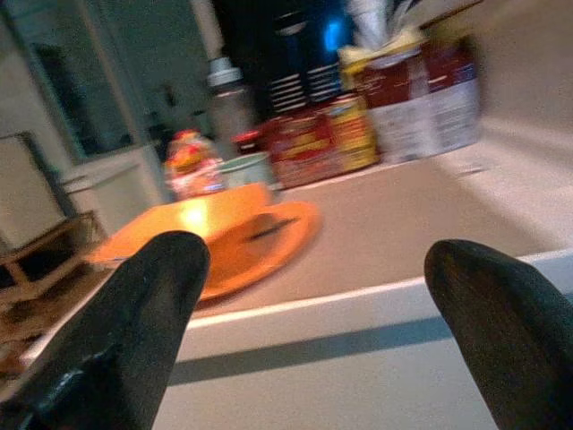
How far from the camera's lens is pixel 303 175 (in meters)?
0.614

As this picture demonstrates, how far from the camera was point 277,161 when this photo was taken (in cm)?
61.3

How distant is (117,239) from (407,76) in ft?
1.486

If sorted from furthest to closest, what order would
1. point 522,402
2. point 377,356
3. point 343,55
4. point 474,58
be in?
point 343,55
point 474,58
point 377,356
point 522,402

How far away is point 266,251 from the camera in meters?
0.386

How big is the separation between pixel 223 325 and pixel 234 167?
0.273m

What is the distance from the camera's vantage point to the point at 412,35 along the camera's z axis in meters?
0.670

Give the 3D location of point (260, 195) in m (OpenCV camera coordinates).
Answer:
(-0.034, -0.022, 0.417)

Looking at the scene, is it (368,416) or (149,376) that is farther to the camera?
(368,416)

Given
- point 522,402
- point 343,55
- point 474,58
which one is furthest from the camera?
point 343,55

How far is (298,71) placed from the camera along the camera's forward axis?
0.740 metres

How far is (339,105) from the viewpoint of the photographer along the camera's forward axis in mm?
575

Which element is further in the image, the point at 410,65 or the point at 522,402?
the point at 410,65

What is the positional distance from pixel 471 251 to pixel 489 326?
18 mm

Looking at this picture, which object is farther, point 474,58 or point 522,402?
point 474,58

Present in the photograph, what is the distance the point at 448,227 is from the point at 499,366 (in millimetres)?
290

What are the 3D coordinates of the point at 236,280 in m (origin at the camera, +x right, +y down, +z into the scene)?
(-0.049, 0.061, 0.338)

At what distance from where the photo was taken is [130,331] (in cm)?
6.1

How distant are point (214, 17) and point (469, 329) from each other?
2.789ft

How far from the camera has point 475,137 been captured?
21.80 inches

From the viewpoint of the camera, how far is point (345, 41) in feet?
2.369

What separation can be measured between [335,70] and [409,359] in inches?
23.11

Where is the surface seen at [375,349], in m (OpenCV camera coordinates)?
(0.074, 0.117, 0.317)
